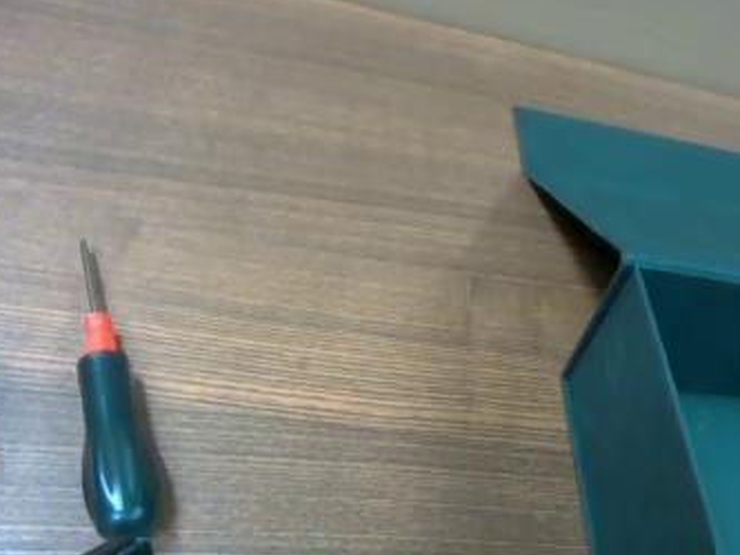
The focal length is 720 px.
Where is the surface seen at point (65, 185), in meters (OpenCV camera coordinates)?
(-0.142, -0.043, 0.378)

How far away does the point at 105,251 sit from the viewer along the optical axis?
0.351m

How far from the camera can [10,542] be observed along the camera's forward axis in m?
0.253

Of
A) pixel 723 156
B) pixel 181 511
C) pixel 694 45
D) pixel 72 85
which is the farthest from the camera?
pixel 694 45

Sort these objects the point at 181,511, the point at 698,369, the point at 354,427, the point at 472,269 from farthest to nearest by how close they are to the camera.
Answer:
the point at 472,269
the point at 698,369
the point at 354,427
the point at 181,511

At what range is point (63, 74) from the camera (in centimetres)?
44.1

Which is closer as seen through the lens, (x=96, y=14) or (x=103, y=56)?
(x=103, y=56)

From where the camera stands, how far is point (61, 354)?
12.12 inches

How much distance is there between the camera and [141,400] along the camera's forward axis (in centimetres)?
29.8

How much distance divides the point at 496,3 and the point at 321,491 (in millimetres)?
425

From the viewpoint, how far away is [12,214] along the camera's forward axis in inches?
14.12

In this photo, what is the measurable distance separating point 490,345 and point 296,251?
0.348 ft

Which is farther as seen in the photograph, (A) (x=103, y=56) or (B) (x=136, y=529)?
(A) (x=103, y=56)

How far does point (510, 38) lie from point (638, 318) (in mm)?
377

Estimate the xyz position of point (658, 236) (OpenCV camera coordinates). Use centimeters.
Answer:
(13.8, -2.0, 32.8)

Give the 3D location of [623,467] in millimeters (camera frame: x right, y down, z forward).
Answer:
(95, 72, 258)

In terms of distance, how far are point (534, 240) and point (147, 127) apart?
220 mm

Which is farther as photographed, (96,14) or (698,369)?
(96,14)

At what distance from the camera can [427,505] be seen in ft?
0.916

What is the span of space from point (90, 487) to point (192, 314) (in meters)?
0.097

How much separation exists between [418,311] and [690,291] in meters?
0.128

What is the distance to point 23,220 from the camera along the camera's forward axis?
0.357 metres

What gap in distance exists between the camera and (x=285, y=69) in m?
0.486
